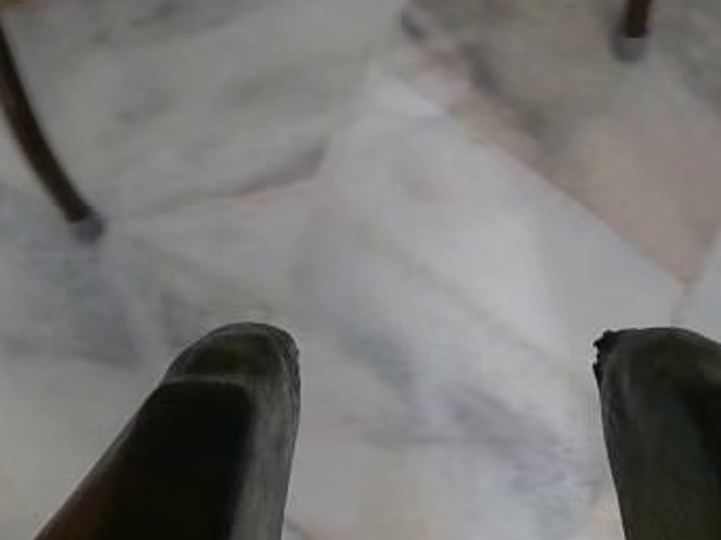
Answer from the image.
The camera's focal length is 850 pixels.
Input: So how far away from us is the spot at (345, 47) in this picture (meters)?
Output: 0.701
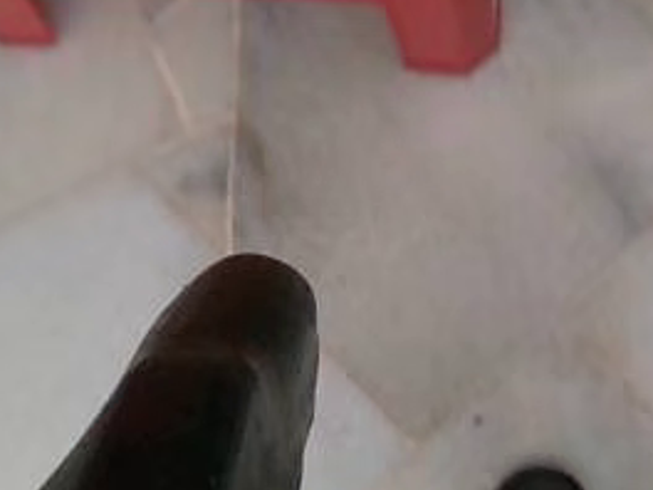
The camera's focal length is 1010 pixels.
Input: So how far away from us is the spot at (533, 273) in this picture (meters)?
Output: 0.634
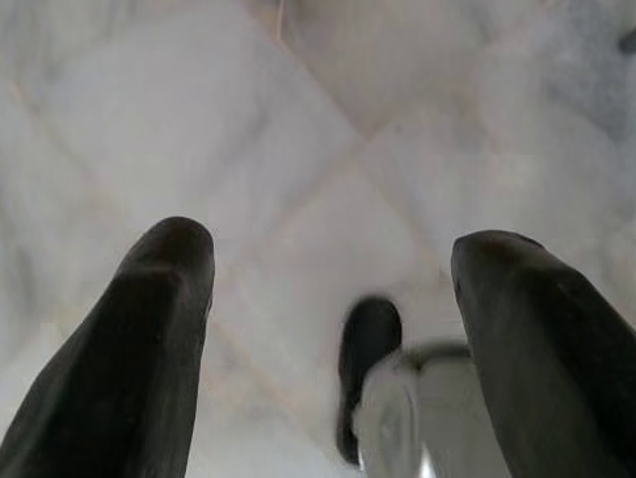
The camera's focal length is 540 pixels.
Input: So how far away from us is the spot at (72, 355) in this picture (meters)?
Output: 0.062
